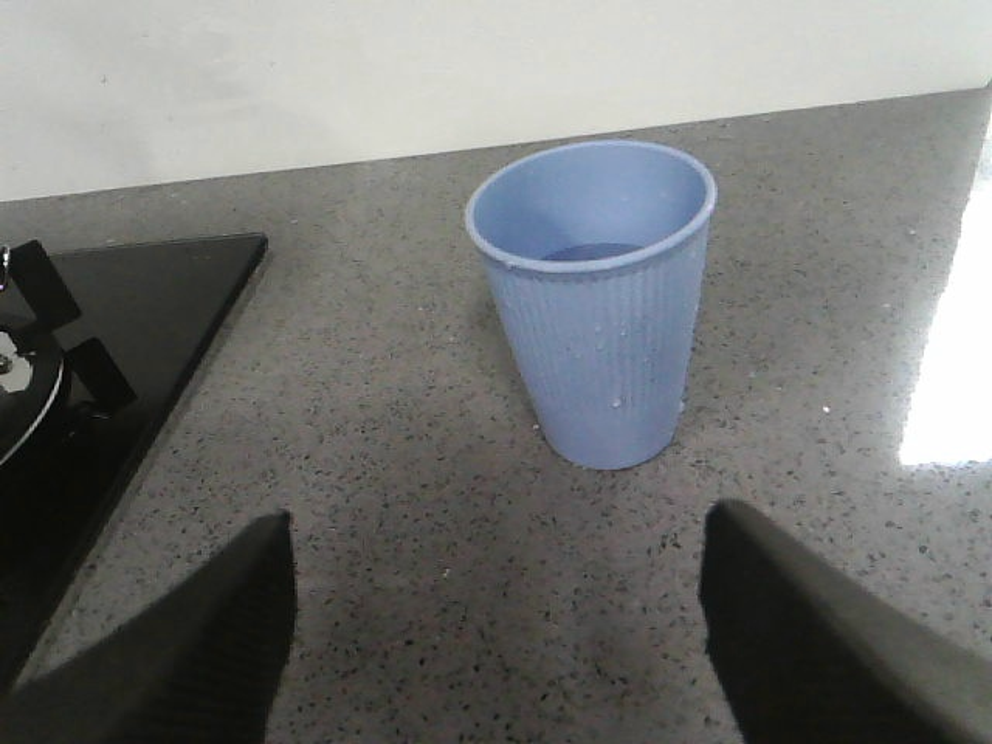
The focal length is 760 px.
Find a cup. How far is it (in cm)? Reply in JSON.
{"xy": [586, 231], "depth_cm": 30.1}
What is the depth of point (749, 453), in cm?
29.6
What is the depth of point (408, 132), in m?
0.541
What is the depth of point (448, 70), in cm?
50.9
